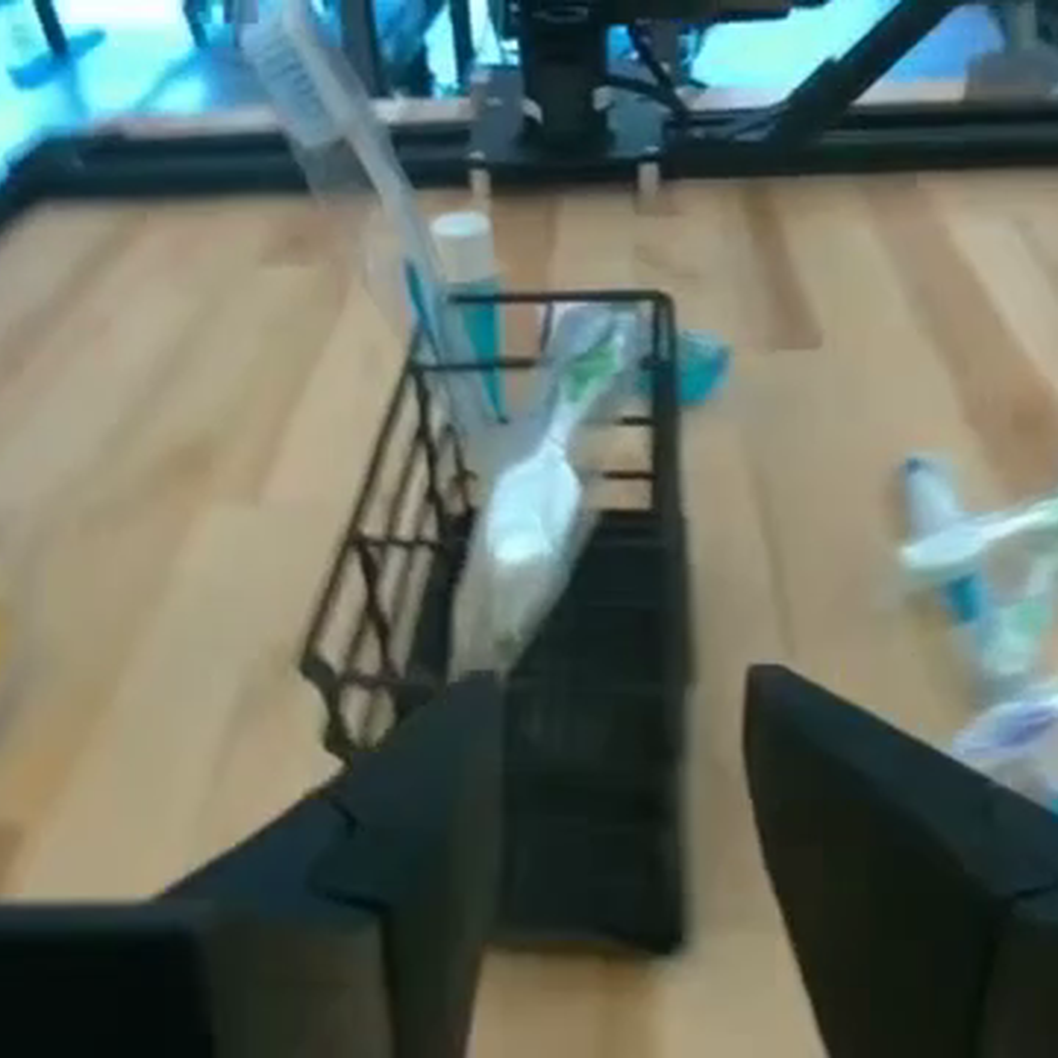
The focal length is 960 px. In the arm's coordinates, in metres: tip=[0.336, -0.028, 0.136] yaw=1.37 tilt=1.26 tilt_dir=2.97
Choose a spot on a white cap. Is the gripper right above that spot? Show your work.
White cap: pixel (459, 230)
Where the gripper would land: below the image
Error right in the image ≈ -0.047 m
Error up in the image ≈ 0.270 m
Image right, in the arm's axes = (cos(yaw), sin(yaw)) = (cos(1.37), sin(1.37)) = (0.199, 0.980)
Image up, in the arm's axes = (-sin(yaw), cos(yaw)) = (-0.980, 0.199)
Move = error right * image right + error up * image up = -0.047 * (0.199, 0.980) + 0.270 * (-0.980, 0.199) = (-0.274, 0.008) m
Goal = tip + move = (0.336, -0.028) + (-0.274, 0.008) = (0.062, -0.020) m
Distance to move = sqrt((-0.274)^2 + 0.008^2) = 0.274 m
Lined up (within 0.02 m)? 0.274 >= 0.02, so no
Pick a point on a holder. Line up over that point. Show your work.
Holder: pixel (595, 686)
Where the gripper would land: below the image
Error right in the image ≈ -0.006 m
Error up in the image ≈ 0.122 m
Image right, in the arm's axes = (cos(yaw), sin(yaw)) = (cos(1.37), sin(1.37)) = (0.199, 0.980)
Image up, in the arm's axes = (-sin(yaw), cos(yaw)) = (-0.980, 0.199)
Move = error right * image right + error up * image up = -0.006 * (0.199, 0.980) + 0.122 * (-0.980, 0.199) = (-0.121, 0.018) m
Goal = tip + move = (0.336, -0.028) + (-0.121, 0.018) = (0.215, -0.010) m
Distance to move = sqrt((-0.121)^2 + 0.018^2) = 0.122 m
Lined up already (within 0.02 m)? 0.122 >= 0.02, so no
